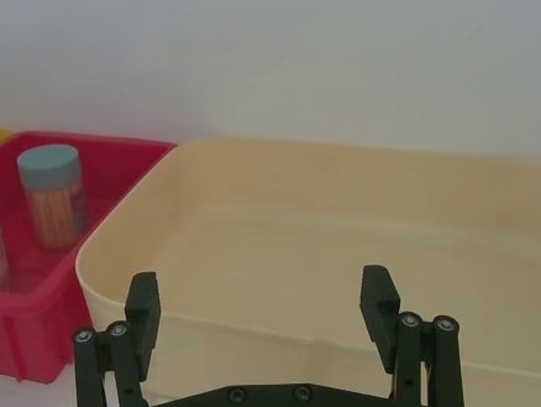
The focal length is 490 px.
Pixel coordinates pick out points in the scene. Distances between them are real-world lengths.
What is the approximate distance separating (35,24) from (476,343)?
457mm

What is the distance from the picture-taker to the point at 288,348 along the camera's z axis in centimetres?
21.2

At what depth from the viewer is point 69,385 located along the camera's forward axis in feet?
0.960

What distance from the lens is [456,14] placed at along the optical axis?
1.216 ft

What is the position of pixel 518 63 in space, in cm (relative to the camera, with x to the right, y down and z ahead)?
(19.2, -10.9, 38.5)

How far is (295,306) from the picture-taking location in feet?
1.227

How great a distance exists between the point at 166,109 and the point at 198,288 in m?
0.176

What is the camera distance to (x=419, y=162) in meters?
0.404

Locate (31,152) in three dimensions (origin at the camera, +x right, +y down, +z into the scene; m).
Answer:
(-0.203, -0.043, 0.398)

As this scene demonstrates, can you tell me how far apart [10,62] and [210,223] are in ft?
0.857

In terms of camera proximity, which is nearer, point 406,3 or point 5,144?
point 406,3

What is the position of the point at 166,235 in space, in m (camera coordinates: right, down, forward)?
(-0.091, 0.028, 0.418)

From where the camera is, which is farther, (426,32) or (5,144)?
(5,144)

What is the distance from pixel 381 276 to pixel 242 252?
0.273m

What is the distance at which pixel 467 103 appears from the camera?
1.348 feet

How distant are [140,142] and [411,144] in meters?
0.252

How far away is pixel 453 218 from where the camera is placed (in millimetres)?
430

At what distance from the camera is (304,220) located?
0.468m

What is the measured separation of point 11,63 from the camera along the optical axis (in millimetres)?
467

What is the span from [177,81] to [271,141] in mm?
102
